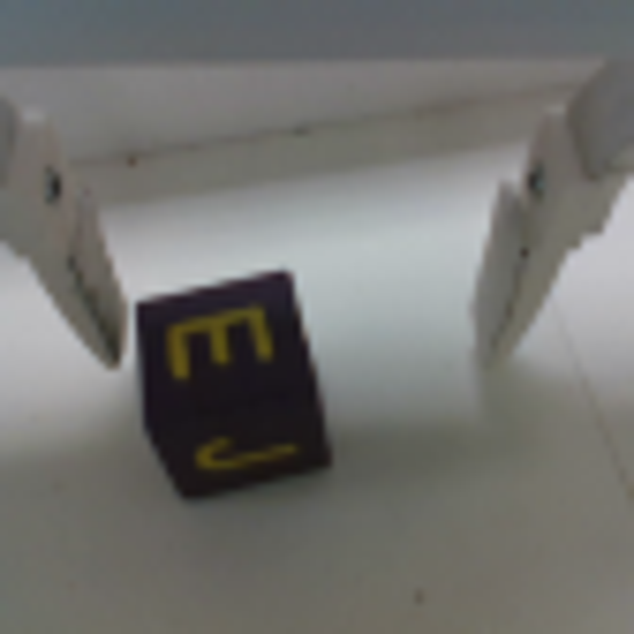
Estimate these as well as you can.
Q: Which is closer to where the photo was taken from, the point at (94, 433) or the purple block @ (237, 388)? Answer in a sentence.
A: Measured from the camera, the closer of the point at (94, 433) and the purple block @ (237, 388) is the purple block @ (237, 388).
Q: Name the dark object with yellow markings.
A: A block
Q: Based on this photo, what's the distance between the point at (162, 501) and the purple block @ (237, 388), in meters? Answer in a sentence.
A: The real-world distance between the point at (162, 501) and the purple block @ (237, 388) is approximately 0.041 meters.
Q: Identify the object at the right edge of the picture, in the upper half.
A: It is one of the gripper's fingers.
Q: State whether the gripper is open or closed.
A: The gripper is open.
